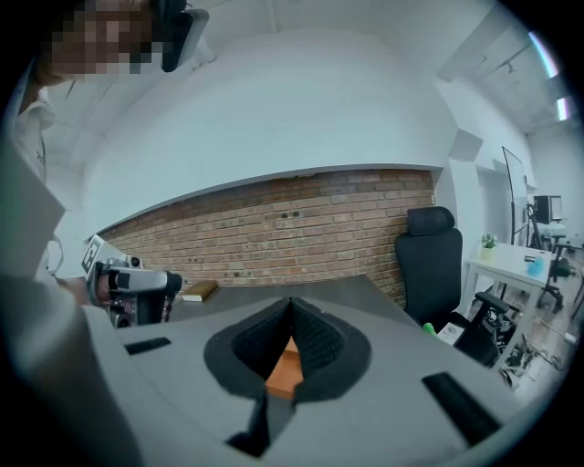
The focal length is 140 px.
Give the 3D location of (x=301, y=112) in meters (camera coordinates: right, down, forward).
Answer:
(0.053, -0.677, 0.636)

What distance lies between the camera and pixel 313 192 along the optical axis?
2.629 feet

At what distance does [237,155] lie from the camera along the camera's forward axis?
679 millimetres

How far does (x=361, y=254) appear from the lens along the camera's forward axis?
31.72 inches

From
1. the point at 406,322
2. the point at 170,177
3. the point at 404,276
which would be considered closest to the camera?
the point at 406,322

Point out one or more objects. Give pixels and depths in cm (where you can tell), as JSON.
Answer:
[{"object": "black office chair", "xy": [432, 259]}, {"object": "box", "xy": [285, 372]}, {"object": "brick wall", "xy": [273, 228], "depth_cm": 84.0}, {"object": "small tan block", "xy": [199, 290], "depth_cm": 75.4}]

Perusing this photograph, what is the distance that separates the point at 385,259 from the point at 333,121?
2.942ft

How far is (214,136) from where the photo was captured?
26.68 inches

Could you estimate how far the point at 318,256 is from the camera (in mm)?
831

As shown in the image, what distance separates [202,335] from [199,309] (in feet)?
0.744

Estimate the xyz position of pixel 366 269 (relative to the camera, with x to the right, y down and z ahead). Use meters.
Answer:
(0.478, 0.243, 0.809)

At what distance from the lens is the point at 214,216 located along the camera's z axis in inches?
34.05

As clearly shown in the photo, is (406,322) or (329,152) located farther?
(329,152)

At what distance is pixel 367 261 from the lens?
805 mm

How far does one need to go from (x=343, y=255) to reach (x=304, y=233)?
0.280 metres

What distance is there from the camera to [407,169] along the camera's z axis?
0.683 m

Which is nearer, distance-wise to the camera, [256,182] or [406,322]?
[406,322]

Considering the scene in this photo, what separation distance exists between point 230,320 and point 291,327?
0.610m
